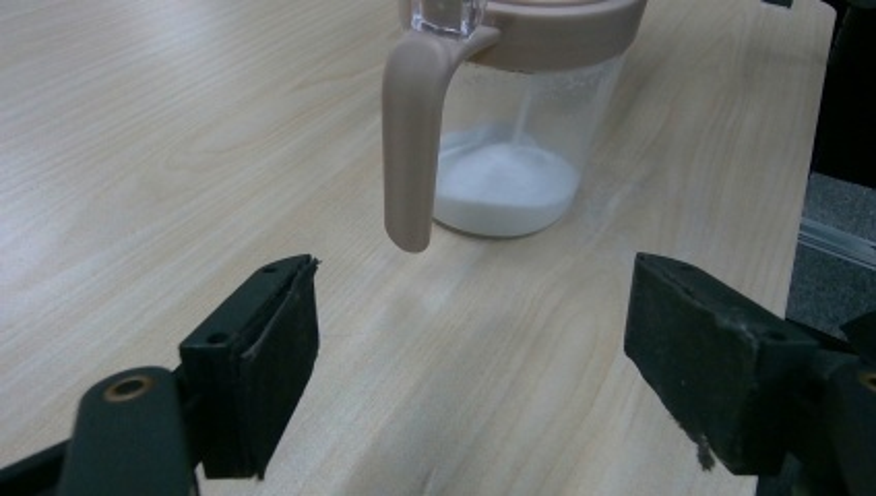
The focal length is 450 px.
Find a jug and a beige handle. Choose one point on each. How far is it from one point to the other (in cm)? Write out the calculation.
Jug: pixel (488, 145), depth ≈ 15.8 cm
Beige handle: pixel (426, 56), depth ≈ 11.2 cm
Difference in the image plane ≈ 2.4 cm
Depth difference = 15.8 - 11.2 = 4.6 cm
Total distance = sqrt(difference in the image plane^2 + depth difference^2) = sqrt(2.4^2 + 4.6^2) = 5.2 cm
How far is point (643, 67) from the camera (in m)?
0.294
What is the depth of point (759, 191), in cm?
21.6
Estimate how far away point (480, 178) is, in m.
0.168
